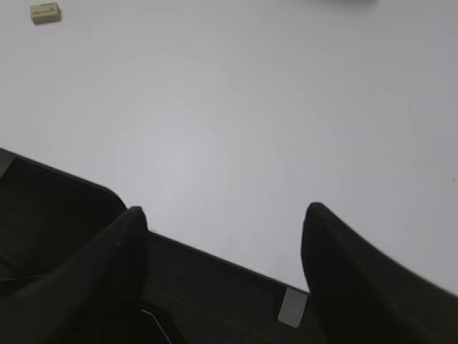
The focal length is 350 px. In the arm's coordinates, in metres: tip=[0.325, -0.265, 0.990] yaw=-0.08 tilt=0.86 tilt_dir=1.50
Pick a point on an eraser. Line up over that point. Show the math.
Eraser: at (45, 11)
Going straight down, the gripper lands at: (226, 312)
Gap right in the image: about -0.211 m
Gap up in the image: about 0.312 m
Image right, in the arm's axes = (cos(yaw), sin(yaw)) = (cos(-0.08), sin(-0.08)) = (0.997, -0.080)
Image up, in the arm's axes = (-sin(yaw), cos(yaw)) = (0.080, 0.997)
Move = gap right * image right + gap up * image up = -0.211 * (0.997, -0.080) + 0.312 * (0.080, 0.997) = (-0.185, 0.328) m
New position = tip + move = (0.325, -0.265) + (-0.185, 0.328) = (0.140, 0.063) m
Distance to move = sqrt((-0.185)^2 + 0.328^2) = 0.377 m
Lined up before the move (within 0.02 m)? 0.377 >= 0.02, so no
